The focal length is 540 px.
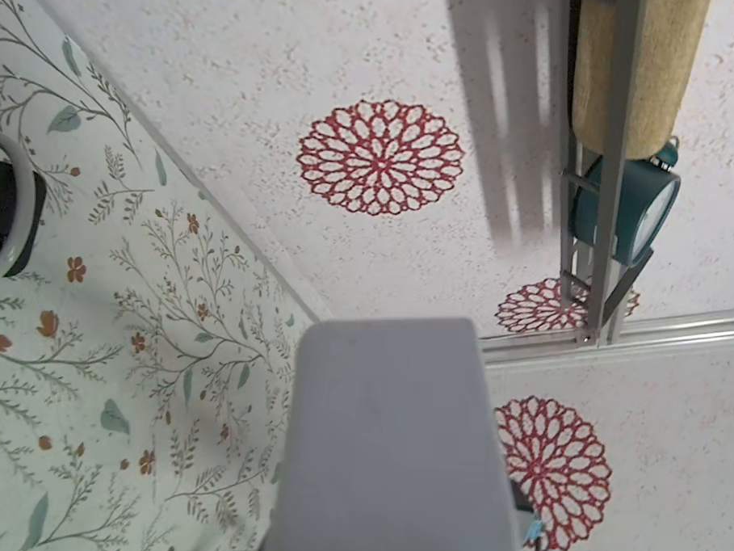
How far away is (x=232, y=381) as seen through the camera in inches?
19.96

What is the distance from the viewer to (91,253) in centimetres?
36.3

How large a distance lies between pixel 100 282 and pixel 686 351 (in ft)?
2.697

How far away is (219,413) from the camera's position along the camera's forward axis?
481 mm

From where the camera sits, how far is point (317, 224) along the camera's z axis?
0.628 m

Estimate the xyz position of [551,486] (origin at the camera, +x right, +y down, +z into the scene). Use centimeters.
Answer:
(27.5, 29.4, 81.4)

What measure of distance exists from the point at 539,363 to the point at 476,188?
42.8cm

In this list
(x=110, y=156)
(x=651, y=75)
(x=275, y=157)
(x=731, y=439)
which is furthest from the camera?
(x=731, y=439)

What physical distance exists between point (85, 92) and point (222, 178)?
0.185 metres

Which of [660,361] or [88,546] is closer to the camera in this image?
[88,546]

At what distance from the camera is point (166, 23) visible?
0.400 m

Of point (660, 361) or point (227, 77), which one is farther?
point (660, 361)

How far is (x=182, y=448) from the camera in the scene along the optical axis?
0.430m

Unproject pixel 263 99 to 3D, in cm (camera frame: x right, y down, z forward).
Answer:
(-8.9, -14.3, 46.6)

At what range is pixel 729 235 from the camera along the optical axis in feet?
2.045

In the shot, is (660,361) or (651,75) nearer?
(651,75)

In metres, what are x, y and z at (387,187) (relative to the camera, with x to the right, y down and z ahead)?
(0.021, -0.088, 0.566)

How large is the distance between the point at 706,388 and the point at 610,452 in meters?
0.171

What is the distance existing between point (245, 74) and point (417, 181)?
0.200 meters

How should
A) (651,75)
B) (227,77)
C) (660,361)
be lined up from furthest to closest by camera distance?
1. (660,361)
2. (227,77)
3. (651,75)

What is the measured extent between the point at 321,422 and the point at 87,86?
375mm

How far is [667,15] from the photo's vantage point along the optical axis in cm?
24.5

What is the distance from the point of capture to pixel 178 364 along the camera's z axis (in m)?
0.435
